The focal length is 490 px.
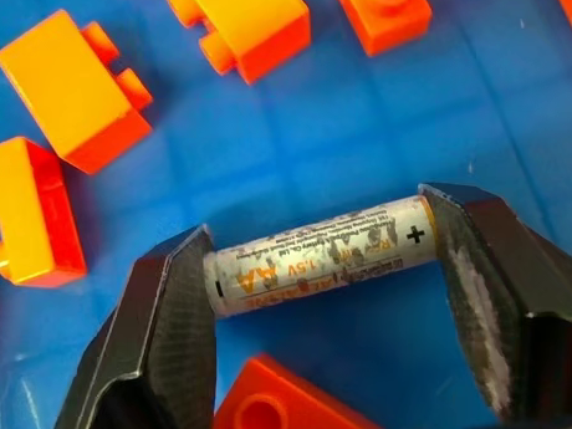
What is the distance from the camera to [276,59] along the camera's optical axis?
4.61 inches

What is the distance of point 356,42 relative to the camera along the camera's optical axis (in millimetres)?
121

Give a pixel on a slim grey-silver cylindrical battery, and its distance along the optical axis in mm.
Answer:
[316,256], 97 mm

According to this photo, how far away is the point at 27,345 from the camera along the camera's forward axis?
111mm

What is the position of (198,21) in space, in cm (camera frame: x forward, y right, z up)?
(12.3, -2.3, 4.9)

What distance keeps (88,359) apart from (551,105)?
111 mm

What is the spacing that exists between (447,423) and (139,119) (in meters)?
0.093

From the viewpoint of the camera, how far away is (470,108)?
0.116 m

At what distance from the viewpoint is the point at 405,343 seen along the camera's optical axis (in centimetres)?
10.6

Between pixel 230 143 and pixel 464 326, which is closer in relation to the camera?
pixel 464 326

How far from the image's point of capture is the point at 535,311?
63 mm

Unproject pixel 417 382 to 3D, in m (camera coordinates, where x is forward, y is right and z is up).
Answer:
(0.104, 0.027, -0.035)

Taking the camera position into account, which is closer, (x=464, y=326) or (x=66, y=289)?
(x=464, y=326)

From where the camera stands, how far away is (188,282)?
0.090 metres

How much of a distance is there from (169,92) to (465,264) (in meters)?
0.080

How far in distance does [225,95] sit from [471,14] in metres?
0.064

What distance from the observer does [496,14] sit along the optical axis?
0.391 ft
